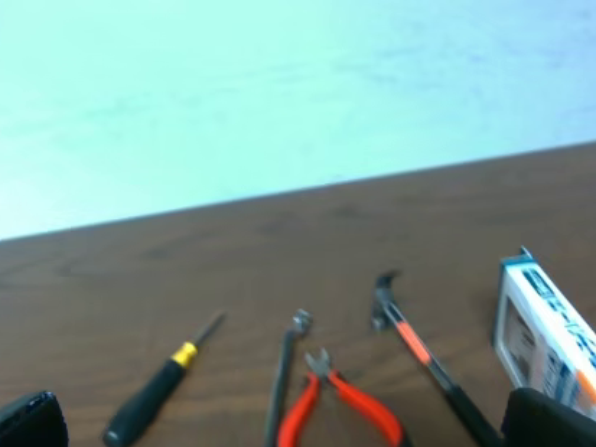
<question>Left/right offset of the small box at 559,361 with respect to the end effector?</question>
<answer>That's 5.9 in right.</answer>
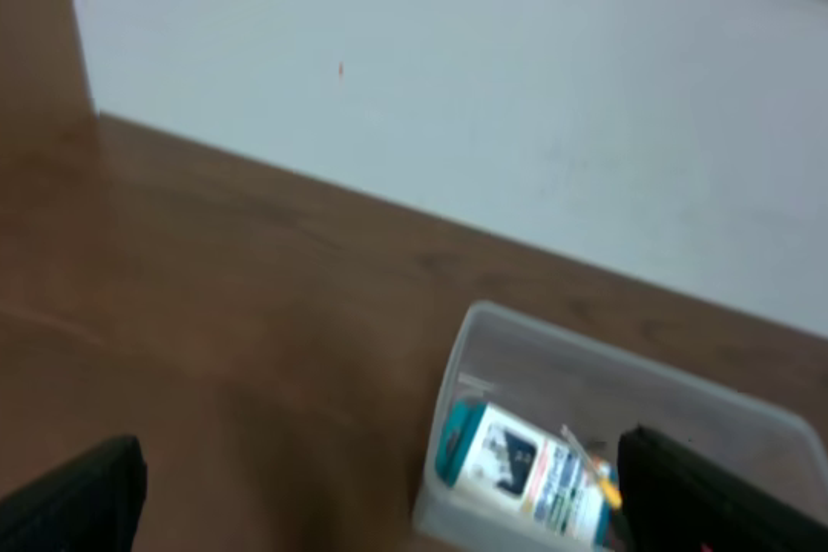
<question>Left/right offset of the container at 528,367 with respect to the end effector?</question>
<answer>That's 4.8 in right.</answer>
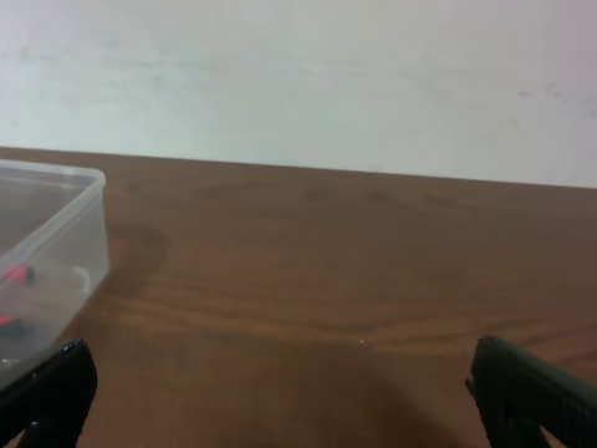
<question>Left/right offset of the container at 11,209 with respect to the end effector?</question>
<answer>That's 9.6 in left.</answer>
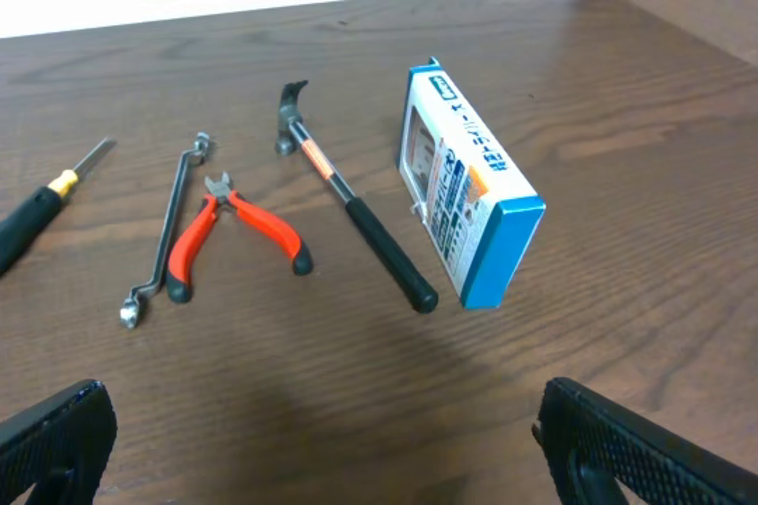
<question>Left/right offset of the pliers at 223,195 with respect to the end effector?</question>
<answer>That's 2.5 in left.</answer>
